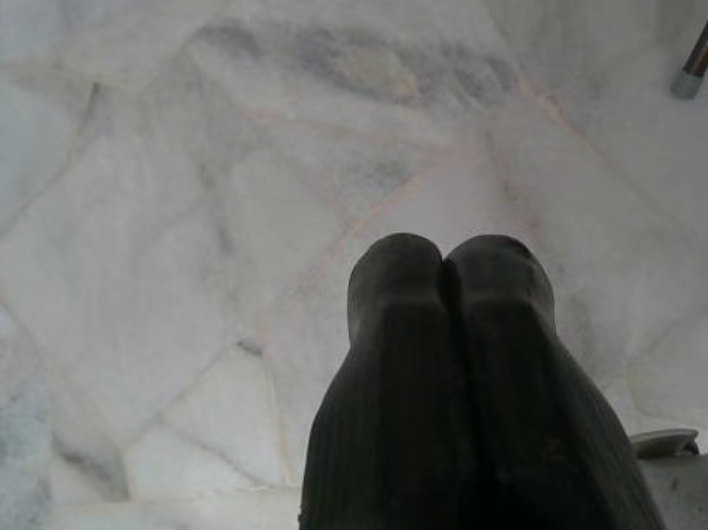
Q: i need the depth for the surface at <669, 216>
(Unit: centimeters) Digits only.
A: 59.1
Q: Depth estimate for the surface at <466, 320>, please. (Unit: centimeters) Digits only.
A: 7.0
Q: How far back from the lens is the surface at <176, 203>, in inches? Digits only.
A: 28.5
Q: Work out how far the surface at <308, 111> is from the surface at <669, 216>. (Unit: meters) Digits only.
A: 0.403
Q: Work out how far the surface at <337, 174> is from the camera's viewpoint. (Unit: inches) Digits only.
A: 26.6
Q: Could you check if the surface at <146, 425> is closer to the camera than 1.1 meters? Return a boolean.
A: true
